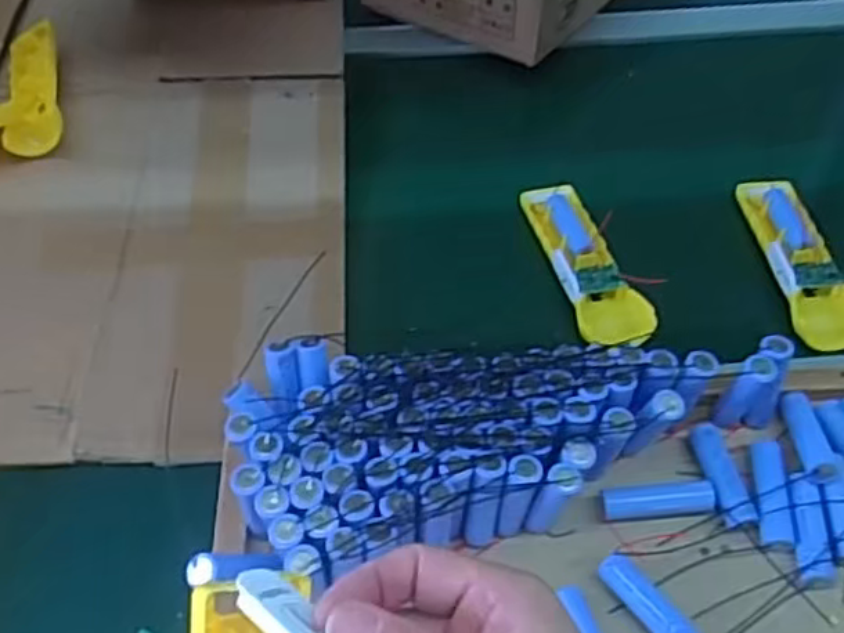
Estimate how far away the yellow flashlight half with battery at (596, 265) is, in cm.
64.5
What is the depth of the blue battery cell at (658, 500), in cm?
50.8
